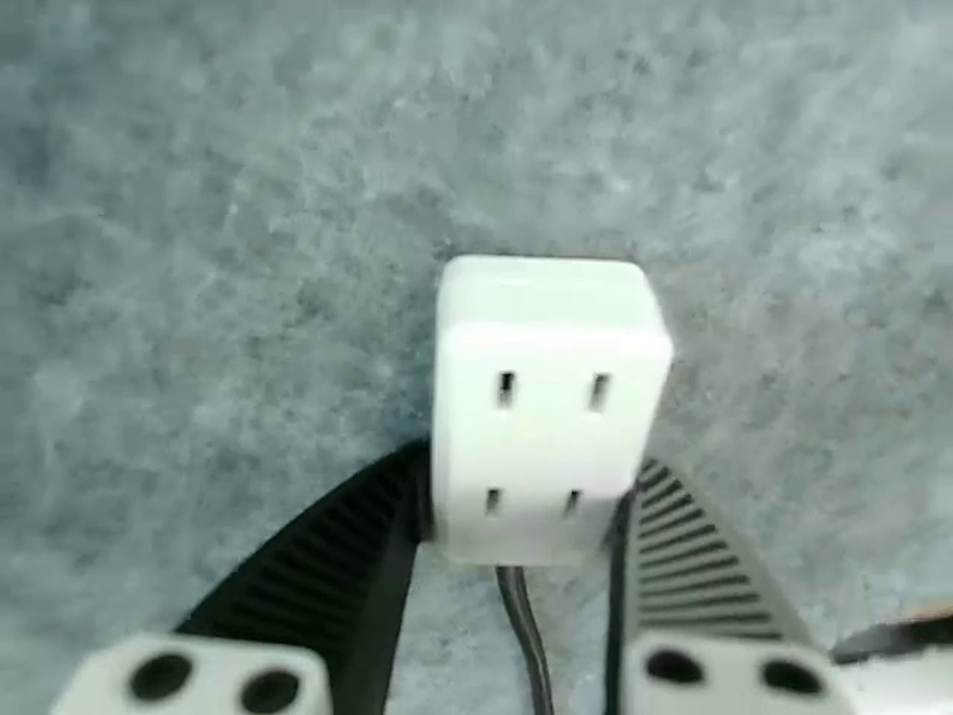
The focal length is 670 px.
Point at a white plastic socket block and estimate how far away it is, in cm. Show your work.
Position in the image: (554, 346)
Endpoints: (433, 408), (654, 416)
Apparent size = √((654 − 433)² + (416 − 408)²) = 221 px
Actual size ≈ 3.2 cm
Distance from the camera = focal length × actual size ÷ apparent size = 670 × 3.2 ÷ 221 = 9.7 cm
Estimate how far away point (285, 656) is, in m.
0.075
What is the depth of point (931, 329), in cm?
11.5
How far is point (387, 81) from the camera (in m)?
0.086
